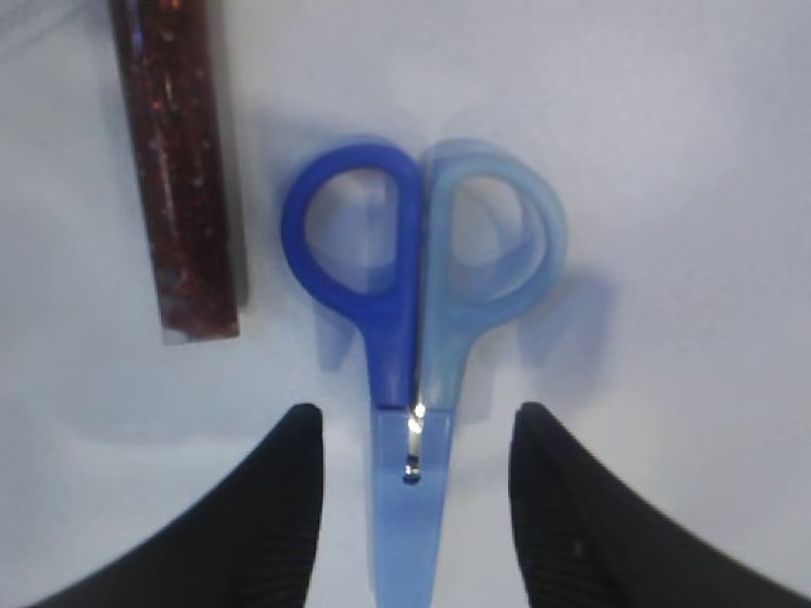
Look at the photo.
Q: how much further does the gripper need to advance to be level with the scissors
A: 1.0 centimetres.
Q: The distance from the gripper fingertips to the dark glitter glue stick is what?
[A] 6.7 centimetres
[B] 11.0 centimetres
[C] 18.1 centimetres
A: A
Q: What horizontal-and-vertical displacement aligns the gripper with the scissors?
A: Left 0.0 centimetres, up 1.2 centimetres.
